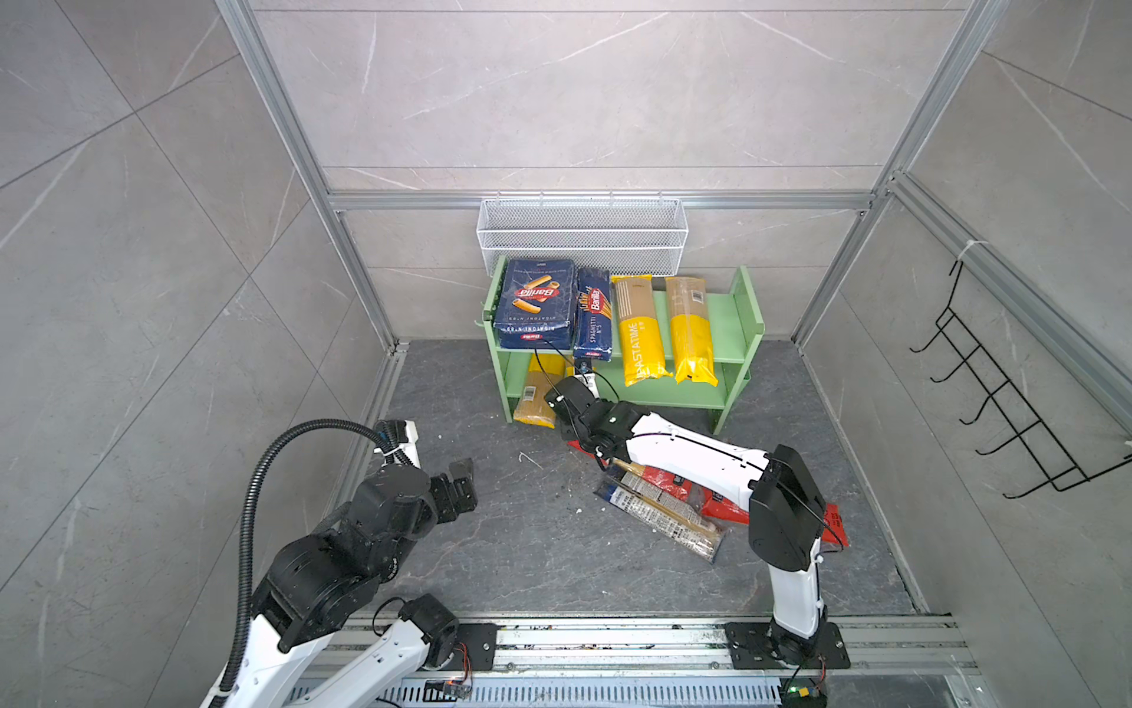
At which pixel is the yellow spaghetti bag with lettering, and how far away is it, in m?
(644, 355), 0.787 m
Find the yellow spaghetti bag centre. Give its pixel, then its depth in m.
(693, 347), 0.800 m
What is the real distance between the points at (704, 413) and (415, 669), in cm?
77.3
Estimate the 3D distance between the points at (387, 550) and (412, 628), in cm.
27.7
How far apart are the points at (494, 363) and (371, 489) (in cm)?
47.0
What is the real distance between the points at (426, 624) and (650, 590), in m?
0.402
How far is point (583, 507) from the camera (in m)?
0.920
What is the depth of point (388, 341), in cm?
123.9
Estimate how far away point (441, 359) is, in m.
1.188
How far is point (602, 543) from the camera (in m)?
0.871
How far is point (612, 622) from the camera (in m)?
0.781
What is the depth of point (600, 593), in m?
0.812
